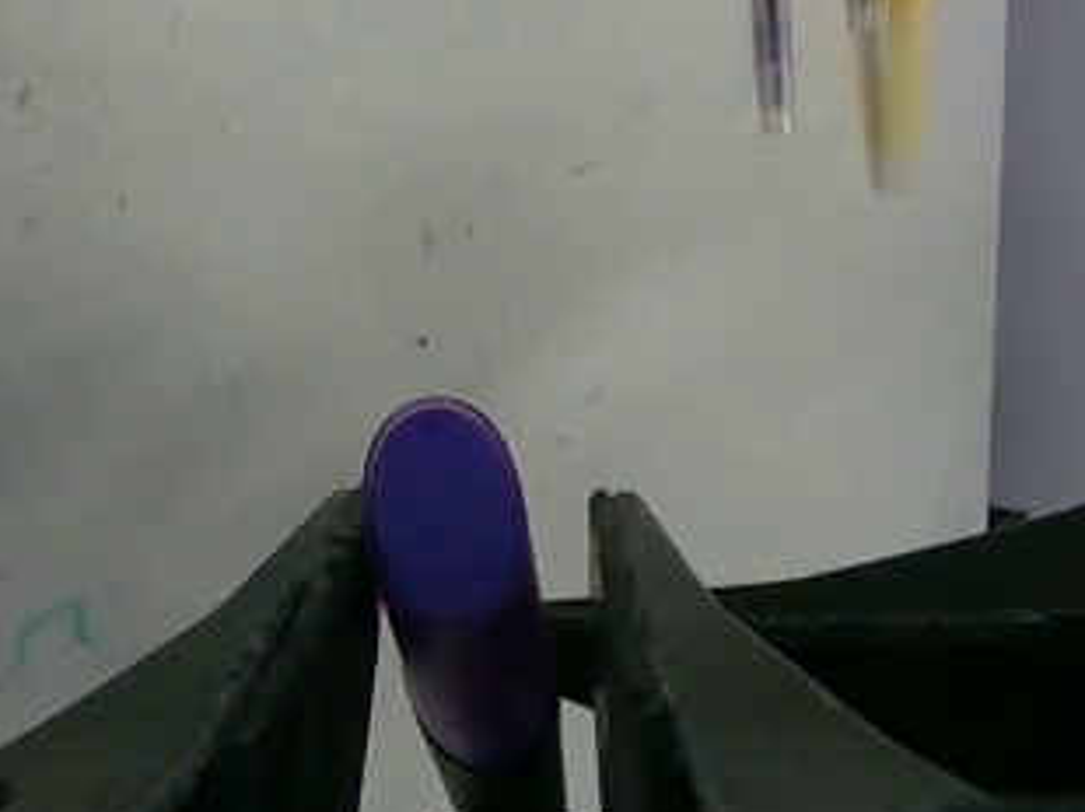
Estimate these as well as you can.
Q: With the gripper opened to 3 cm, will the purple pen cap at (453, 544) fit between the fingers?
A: yes
